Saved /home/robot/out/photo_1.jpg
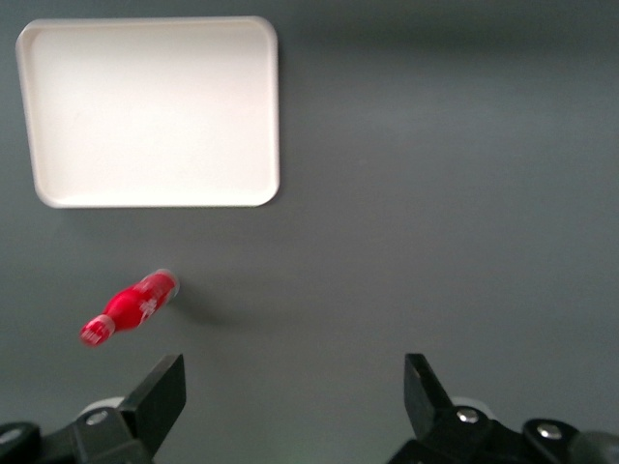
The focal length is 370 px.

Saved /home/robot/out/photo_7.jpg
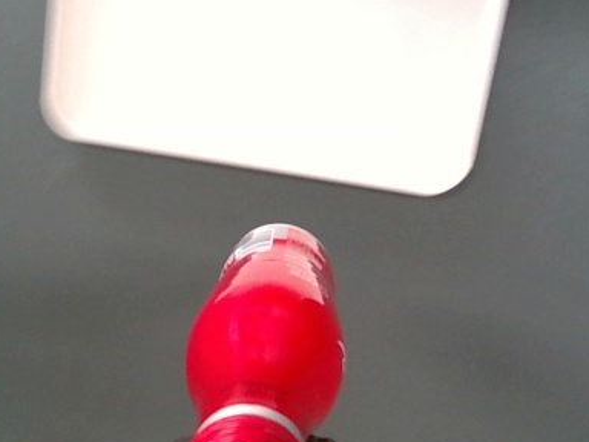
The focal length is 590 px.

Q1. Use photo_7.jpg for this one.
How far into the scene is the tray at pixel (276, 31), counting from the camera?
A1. Roughly 52.8cm from the viewpoint.

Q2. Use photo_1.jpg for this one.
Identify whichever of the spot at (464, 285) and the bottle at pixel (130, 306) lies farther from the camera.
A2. The more distant is the spot at (464, 285).

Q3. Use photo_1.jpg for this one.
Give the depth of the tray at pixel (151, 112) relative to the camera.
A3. 56.5cm.

